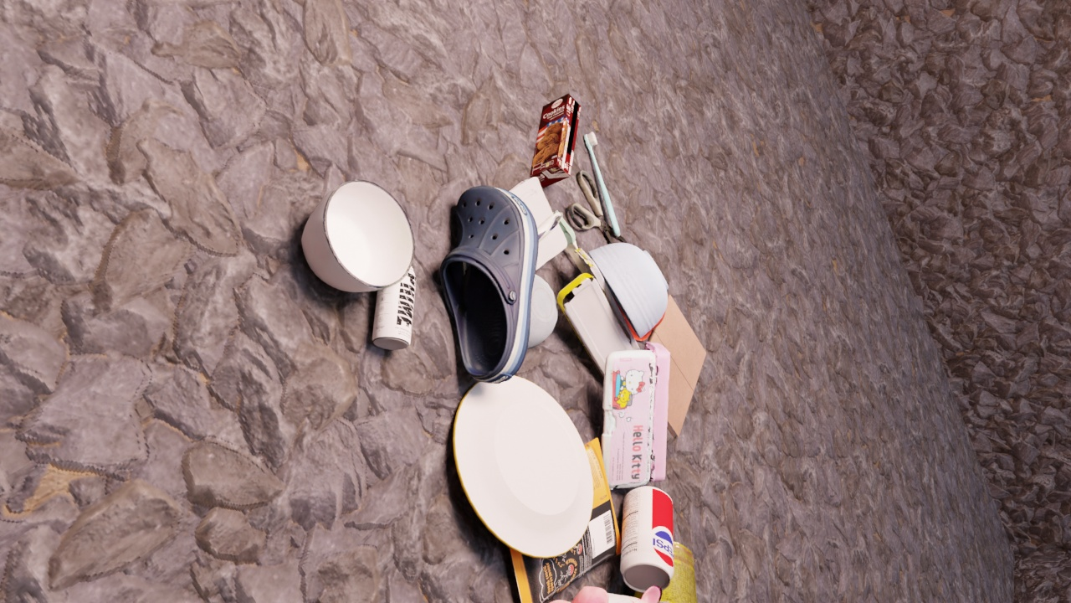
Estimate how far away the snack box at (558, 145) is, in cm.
115.3
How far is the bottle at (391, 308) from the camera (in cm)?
84.6
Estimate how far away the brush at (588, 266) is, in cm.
115.4
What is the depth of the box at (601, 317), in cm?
111.9
